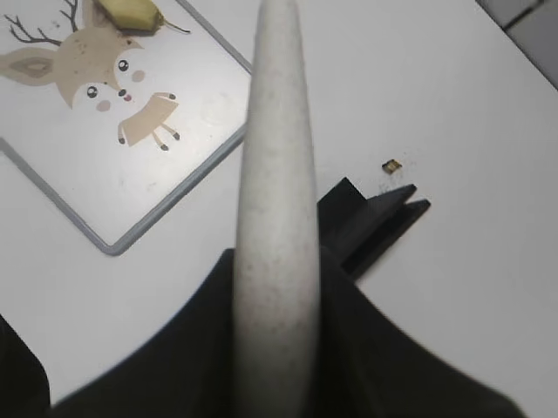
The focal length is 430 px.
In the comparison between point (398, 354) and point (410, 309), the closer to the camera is point (398, 354).
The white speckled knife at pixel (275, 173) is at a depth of 9.3 cm.
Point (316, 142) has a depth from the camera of 43.3 cm.
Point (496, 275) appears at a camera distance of 43.6 cm.
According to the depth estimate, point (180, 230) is 41.0 cm from the camera.
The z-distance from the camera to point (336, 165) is 43.2 cm.
